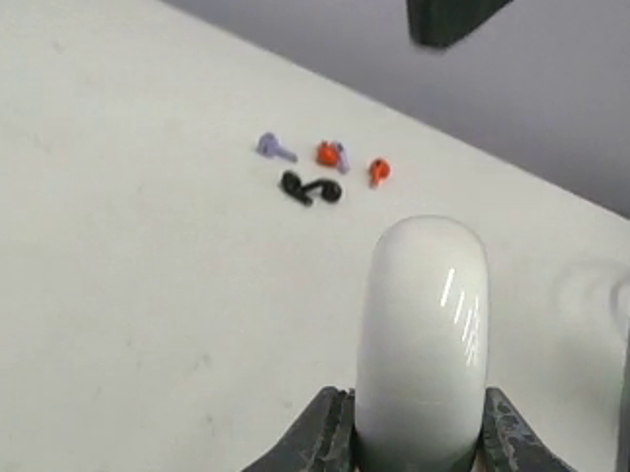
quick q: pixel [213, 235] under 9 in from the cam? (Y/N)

N

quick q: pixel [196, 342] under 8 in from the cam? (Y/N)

N

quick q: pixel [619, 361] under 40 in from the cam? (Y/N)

Y

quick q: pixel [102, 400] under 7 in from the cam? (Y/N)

N

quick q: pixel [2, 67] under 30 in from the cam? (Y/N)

Y

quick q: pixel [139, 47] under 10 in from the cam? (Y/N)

N

